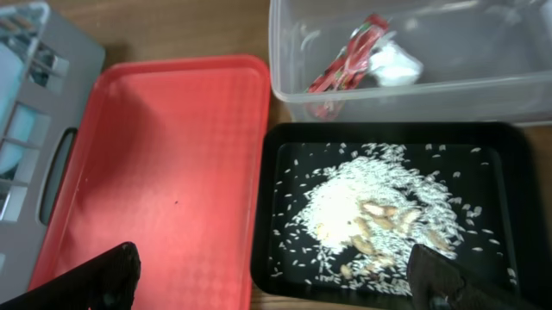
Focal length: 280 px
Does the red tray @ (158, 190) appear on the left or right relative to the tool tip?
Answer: Hmm, left.
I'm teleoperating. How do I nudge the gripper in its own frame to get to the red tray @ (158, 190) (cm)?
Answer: In the end effector's own frame, reaching the red tray @ (158, 190) takes a move of 15.7 centimetres to the left, 13.1 centimetres down and 25.0 centimetres forward.
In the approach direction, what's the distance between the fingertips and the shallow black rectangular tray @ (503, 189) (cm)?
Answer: 18.0 centimetres along the approach axis.
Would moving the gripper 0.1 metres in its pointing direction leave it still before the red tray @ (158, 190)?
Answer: Yes
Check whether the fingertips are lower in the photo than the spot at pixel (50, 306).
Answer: No.
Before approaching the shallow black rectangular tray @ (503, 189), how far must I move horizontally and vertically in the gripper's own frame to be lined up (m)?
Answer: It's 0.240 metres to the right and 0.083 metres down in the gripper's frame.
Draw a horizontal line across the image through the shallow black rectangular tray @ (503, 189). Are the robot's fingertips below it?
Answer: Yes.
